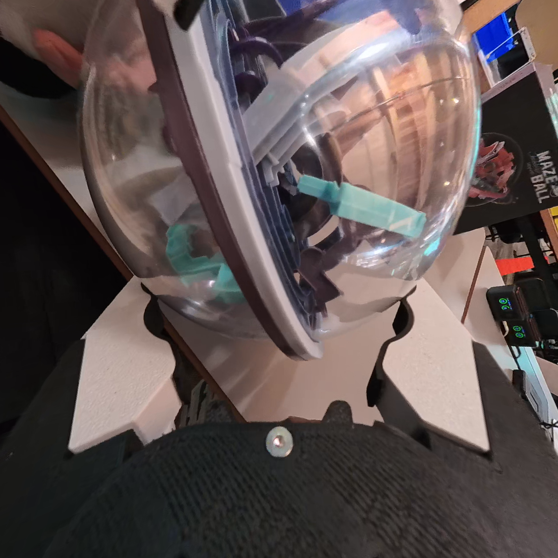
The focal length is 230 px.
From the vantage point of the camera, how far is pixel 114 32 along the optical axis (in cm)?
6.2

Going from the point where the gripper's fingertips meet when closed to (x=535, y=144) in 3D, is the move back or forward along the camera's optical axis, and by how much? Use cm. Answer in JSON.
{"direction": "forward", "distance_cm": 13.8}

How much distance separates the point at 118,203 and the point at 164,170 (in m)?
0.024

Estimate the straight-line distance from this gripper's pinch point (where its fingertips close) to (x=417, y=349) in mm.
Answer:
97

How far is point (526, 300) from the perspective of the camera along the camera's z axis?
545mm

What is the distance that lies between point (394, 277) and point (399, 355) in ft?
0.088

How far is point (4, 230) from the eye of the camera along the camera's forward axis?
164mm

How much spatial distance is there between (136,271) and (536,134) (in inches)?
17.87

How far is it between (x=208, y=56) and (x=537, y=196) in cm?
44.4

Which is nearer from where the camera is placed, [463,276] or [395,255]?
[395,255]

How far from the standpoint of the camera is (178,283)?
3.30 inches

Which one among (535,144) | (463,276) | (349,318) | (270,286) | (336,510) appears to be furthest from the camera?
(463,276)

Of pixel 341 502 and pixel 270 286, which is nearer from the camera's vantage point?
pixel 341 502

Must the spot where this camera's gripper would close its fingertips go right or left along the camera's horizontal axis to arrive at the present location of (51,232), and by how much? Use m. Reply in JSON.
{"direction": "left", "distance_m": 0.176}

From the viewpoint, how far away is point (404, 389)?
64 millimetres

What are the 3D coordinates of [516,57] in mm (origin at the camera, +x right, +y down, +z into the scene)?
(1236, -1155, 1219)

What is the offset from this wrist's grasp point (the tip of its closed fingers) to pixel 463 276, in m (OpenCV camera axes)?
(0.381, 0.009, 0.331)

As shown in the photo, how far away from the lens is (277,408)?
0.185 m

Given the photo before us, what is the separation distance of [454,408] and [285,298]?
52 millimetres

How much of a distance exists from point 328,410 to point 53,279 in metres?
0.226

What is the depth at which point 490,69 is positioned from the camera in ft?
4.056

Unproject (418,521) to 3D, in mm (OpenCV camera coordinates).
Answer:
(24, 41, 40)

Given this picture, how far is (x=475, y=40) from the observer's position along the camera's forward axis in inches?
47.03

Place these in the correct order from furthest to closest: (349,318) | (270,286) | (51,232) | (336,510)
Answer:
(51,232), (349,318), (270,286), (336,510)

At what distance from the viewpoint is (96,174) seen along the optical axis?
76 mm

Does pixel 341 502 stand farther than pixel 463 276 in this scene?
No

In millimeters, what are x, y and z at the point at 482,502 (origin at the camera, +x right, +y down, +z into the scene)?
(39, 43, 45)
